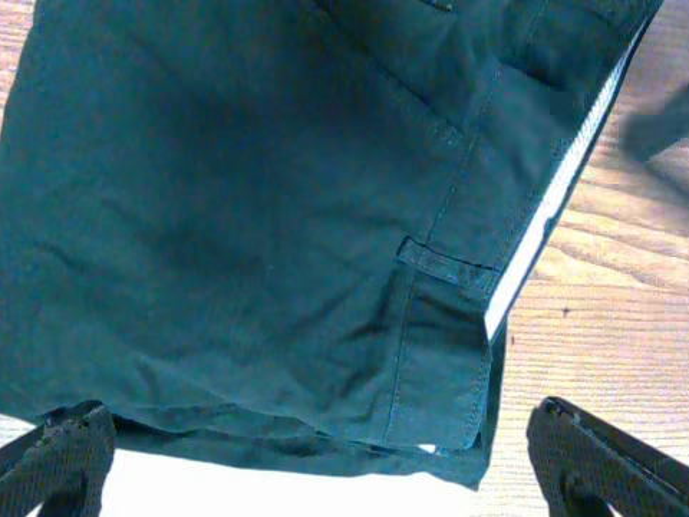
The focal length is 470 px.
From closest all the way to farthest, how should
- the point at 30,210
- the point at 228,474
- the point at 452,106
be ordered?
the point at 30,210 < the point at 452,106 < the point at 228,474

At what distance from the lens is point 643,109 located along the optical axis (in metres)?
0.296

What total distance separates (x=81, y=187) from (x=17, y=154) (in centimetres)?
3.1

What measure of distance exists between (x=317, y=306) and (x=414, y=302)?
0.045m

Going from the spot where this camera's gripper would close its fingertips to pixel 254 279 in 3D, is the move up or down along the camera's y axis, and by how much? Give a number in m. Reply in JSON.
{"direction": "up", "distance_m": 0.024}

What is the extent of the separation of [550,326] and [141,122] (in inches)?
9.74

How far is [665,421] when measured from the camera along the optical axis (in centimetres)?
29.7

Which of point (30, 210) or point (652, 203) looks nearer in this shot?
point (30, 210)

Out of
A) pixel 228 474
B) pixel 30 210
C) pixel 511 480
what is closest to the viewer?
pixel 30 210

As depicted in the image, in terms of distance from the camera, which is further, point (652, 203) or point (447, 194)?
point (652, 203)

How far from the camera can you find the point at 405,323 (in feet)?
0.720

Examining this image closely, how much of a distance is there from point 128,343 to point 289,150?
0.364ft

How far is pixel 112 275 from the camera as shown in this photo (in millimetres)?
197

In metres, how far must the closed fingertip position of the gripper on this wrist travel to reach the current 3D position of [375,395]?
0.126

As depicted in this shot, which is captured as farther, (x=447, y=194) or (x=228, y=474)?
(x=228, y=474)

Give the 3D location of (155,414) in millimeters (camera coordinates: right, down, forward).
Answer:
(-89, 73, 214)

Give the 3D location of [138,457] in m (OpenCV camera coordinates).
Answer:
(-0.107, 0.103, 0.236)

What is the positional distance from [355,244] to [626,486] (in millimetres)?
158

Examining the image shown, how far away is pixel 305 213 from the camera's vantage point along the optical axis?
0.704 feet

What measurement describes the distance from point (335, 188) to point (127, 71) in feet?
0.340

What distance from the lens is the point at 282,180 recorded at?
0.697 feet

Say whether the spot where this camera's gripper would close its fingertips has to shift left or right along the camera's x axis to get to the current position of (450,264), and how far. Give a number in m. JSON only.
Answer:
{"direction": "right", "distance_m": 0.055}

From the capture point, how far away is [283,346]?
0.692 ft

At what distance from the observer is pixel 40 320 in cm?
19.1

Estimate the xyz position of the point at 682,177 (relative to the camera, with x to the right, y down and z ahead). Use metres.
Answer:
(0.212, -0.051, 0.301)

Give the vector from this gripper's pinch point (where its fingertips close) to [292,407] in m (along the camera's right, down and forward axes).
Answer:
(-0.019, 0.034, 0.116)

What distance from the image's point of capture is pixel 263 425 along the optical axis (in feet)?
0.751
